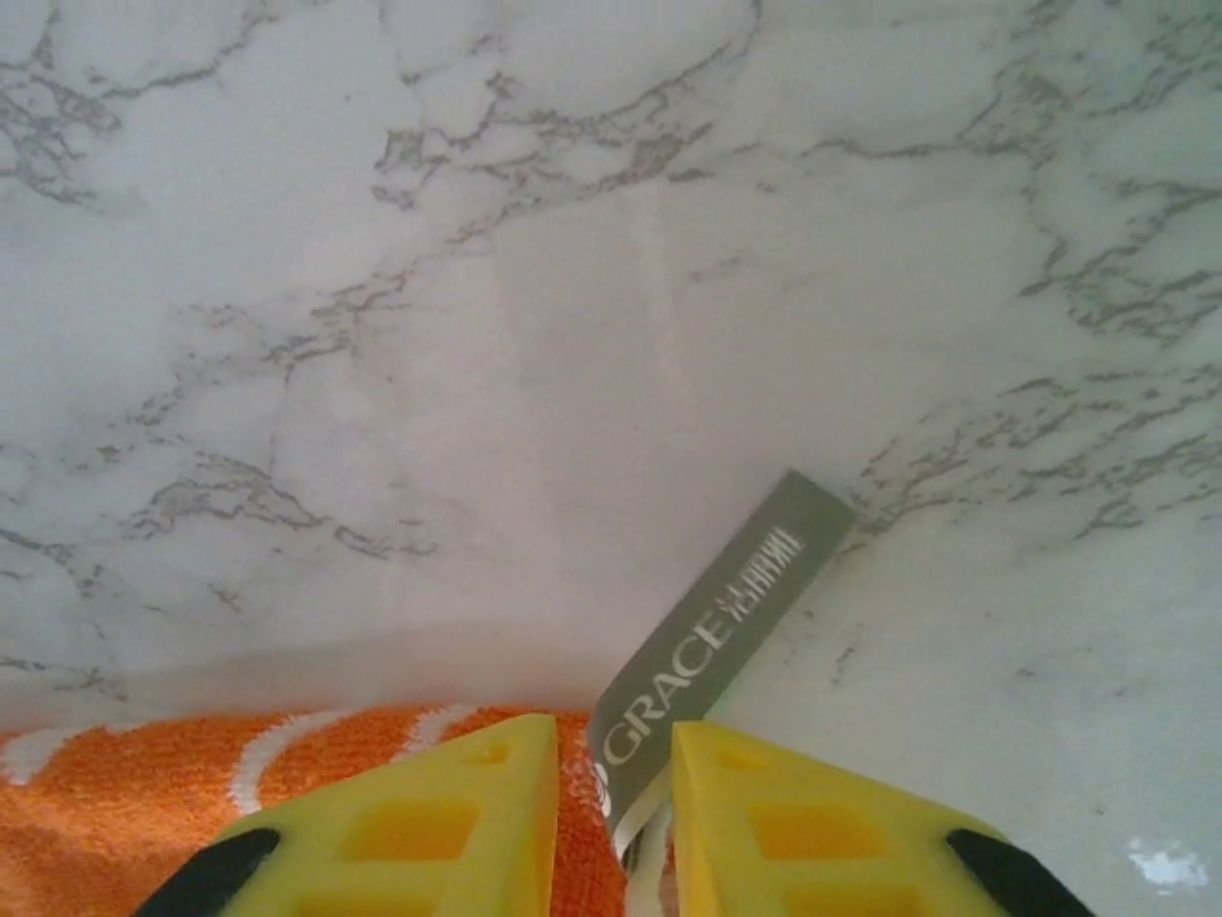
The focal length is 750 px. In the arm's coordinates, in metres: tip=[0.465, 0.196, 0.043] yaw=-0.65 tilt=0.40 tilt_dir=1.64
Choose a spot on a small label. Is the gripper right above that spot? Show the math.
Small label: at (690, 660)
Going straight down, the gripper lands at: (622, 742)
Offset right in the picture ≈ 0.008 m
Offset up in the picture ≈ 0.008 m
Picture right, in the arm's axes = (cos(yaw), sin(yaw)) = (cos(-0.65), sin(-0.65)) = (0.796, -0.605)
Picture up, in the arm's axes = (-sin(yaw), cos(yaw)) = (0.605, 0.796)
Move = offset right × picture right + offset up × picture up = 0.008 × (0.796, -0.605) + 0.008 × (0.605, 0.796) = (0.011, 0.002) m
Goal = tip + move = (0.465, 0.196) + (0.011, 0.002) = (0.476, 0.198) m
Distance to move = √(0.011² + 0.002²) = 0.011 m
Lined up (within 0.02 m)? 0.011 < 0.02, so yes
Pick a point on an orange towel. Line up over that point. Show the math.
Orange towel: at (104, 807)
Going straight down, the gripper lands at: (622, 742)
Offset right in the picture ≈ -0.105 m
Offset up in the picture ≈ -0.034 m
Picture right, in the arm's axes = (cos(yaw), sin(yaw)) = (cos(-0.65), sin(-0.65)) = (0.796, -0.605)
Picture up, in the arm's axes = (-sin(yaw), cos(yaw)) = (0.605, 0.796)
Move = offset right × picture right + offset up × picture up = -0.105 × (0.796, -0.605) + (-0.034) × (0.605, 0.796) = (-0.104, 0.036) m
Goal = tip + move = (0.465, 0.196) + (-0.104, 0.036) = (0.361, 0.232) m
Distance to move = √((-0.104)² + 0.036²) = 0.110 m
Lined up to begin with (within 0.02 m)? 0.110 ≥ 0.02, so no
